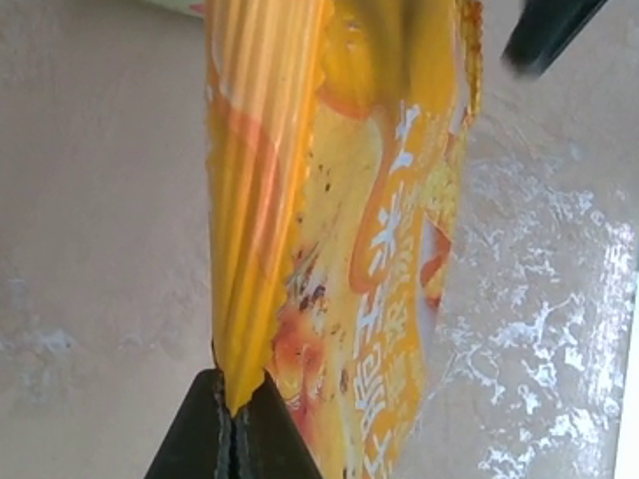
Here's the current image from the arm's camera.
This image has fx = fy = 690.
Question: I need to know if pixel (403, 469) is closer than 170 millimetres to the camera.
Options: No | Yes
Answer: No

Question: Could you tell me how far apart pixel (536, 34) and pixel (76, 249) really are?
Options: 195 millimetres | 354 millimetres | 640 millimetres
Answer: 354 millimetres

Question: Estimate the camera's range to pixel (601, 91).
Options: 931 millimetres | 424 millimetres | 2046 millimetres
Answer: 424 millimetres

Question: So how far is pixel (6, 144) from pixel (23, 53)?
Options: 64 millimetres | 35 millimetres
Answer: 64 millimetres

Question: Please report the distance between the lens and pixel (23, 53).
Options: 229 millimetres | 419 millimetres
Answer: 419 millimetres

Question: I need the actual distance from pixel (443, 476) to pixel (601, 91), not the on-screen one.
Options: 239 millimetres | 131 millimetres
Answer: 239 millimetres

